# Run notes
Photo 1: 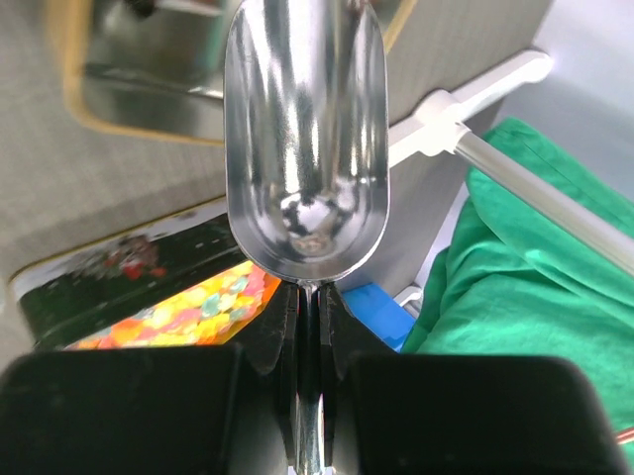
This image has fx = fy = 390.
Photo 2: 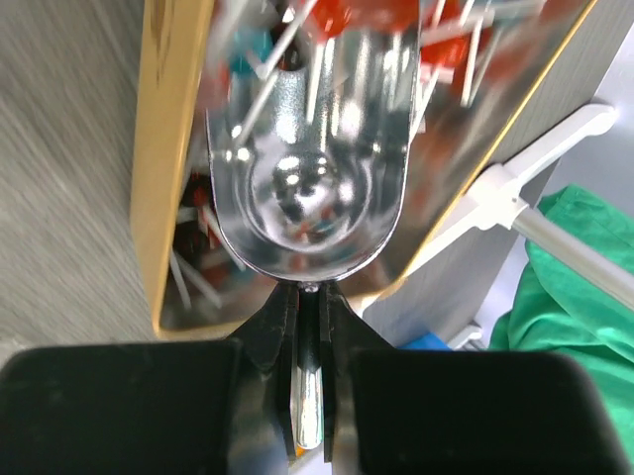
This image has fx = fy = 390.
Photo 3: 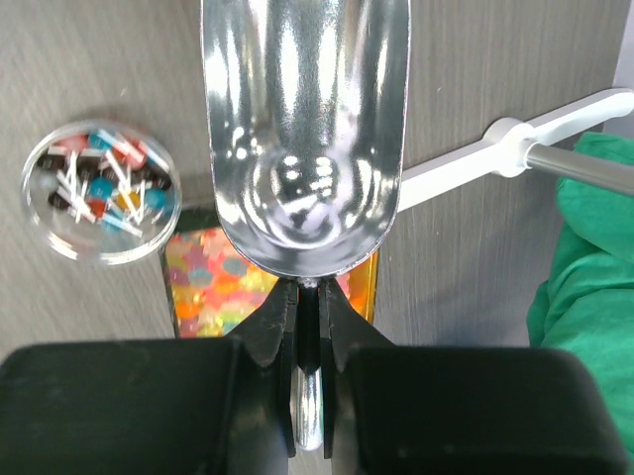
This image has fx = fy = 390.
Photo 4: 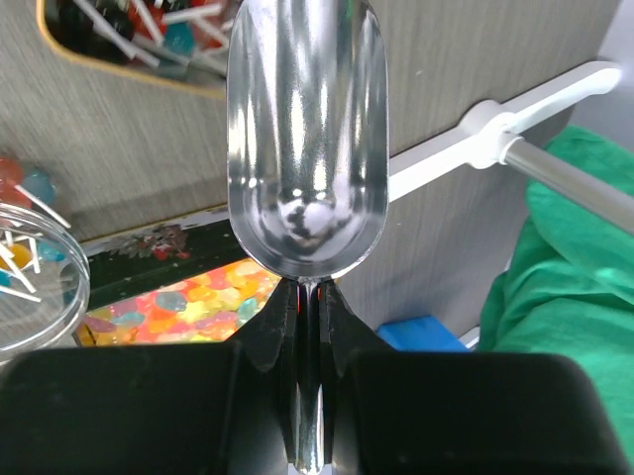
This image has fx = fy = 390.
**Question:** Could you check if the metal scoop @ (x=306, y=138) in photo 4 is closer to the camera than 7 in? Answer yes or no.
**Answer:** Yes.

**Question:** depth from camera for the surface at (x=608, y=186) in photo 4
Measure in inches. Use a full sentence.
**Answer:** The surface at (x=608, y=186) in photo 4 lies at roughly 11.2 in from the camera.

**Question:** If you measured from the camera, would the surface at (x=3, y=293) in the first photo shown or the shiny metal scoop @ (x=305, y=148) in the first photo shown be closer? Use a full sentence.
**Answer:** The surface at (x=3, y=293) in the first photo shown and the shiny metal scoop @ (x=305, y=148) in the first photo shown differ in depth, and the closer of them is the shiny metal scoop @ (x=305, y=148) in the first photo shown.

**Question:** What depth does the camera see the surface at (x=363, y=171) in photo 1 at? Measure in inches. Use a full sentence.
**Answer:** The camera sees the surface at (x=363, y=171) in photo 1 at a depth of 5.6 in.

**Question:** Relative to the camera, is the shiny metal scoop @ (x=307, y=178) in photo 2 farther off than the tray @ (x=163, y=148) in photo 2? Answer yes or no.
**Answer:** Yes.

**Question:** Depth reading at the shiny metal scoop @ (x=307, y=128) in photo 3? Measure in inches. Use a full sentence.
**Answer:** The distance from the camera to the shiny metal scoop @ (x=307, y=128) in photo 3 comes out to 5.0 in.

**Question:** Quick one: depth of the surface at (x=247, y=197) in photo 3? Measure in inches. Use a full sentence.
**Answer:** The distance from the camera to the surface at (x=247, y=197) in photo 3 is 5.3 in.

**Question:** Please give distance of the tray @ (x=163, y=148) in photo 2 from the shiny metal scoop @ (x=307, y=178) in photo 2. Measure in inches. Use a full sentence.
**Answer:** The actual distance between the tray @ (x=163, y=148) in photo 2 and the shiny metal scoop @ (x=307, y=178) in photo 2 is close to 2.0 in.

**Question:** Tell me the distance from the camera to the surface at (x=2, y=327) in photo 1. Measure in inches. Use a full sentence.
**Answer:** Measured from the camera, the surface at (x=2, y=327) in photo 1 is 8.4 in away.

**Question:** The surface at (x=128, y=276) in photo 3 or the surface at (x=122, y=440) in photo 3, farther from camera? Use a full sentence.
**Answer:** Comparing the surface at (x=128, y=276) in photo 3 with the surface at (x=122, y=440) in photo 3, the object at greater depth is the surface at (x=128, y=276) in photo 3.

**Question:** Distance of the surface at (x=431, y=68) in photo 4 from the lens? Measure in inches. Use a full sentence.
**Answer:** The depth of the surface at (x=431, y=68) in photo 4 is 11.6 in.

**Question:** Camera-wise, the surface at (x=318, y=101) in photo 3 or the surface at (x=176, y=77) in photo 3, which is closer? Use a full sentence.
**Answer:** Looking at the surface at (x=318, y=101) in photo 3 and the surface at (x=176, y=77) in photo 3, the camera sits closer to the surface at (x=318, y=101) in photo 3.

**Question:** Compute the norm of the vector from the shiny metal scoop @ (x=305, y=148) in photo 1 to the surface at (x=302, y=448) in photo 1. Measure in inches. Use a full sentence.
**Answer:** Between the shiny metal scoop @ (x=305, y=148) in photo 1 and the surface at (x=302, y=448) in photo 1, the distance is 3.8 in.

